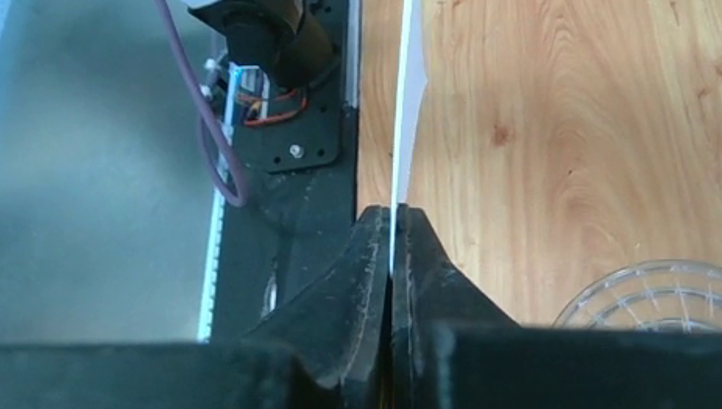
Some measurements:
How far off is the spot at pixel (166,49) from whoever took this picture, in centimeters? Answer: Approx. 66.5 centimeters.
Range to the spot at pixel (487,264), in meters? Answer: Approx. 0.463 meters.
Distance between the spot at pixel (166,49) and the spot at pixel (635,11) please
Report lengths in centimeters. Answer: Approx. 44.1 centimeters.
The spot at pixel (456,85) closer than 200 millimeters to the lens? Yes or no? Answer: No.
